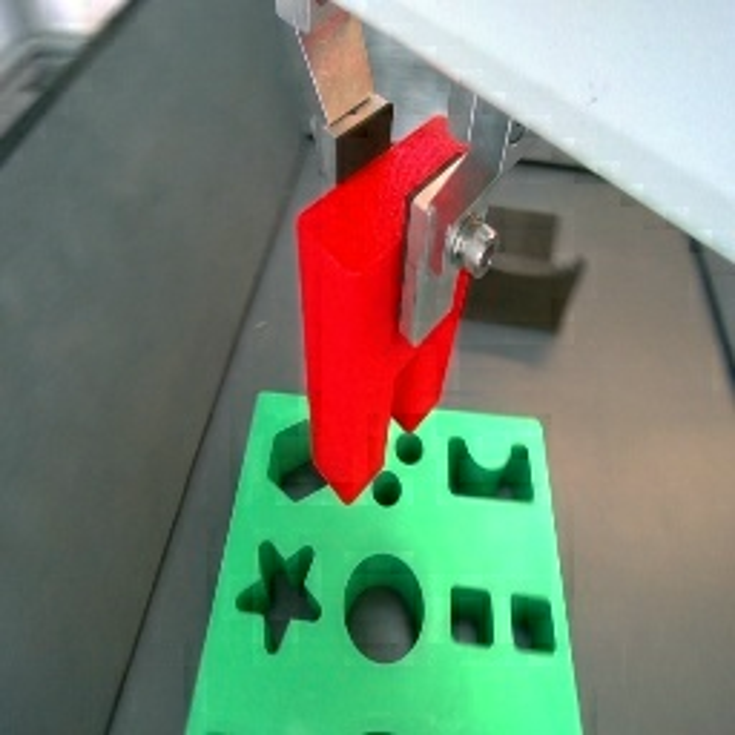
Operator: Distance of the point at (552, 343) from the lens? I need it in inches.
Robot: ~18.1 inches
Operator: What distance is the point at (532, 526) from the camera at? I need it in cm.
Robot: ~31.7 centimeters
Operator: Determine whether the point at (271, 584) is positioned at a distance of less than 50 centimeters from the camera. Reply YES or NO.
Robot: YES
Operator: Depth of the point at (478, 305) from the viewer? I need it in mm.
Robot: ~458 millimeters
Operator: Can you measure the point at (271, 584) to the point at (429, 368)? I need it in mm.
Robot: ~210 millimeters
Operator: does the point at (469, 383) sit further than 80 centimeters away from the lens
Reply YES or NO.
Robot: NO
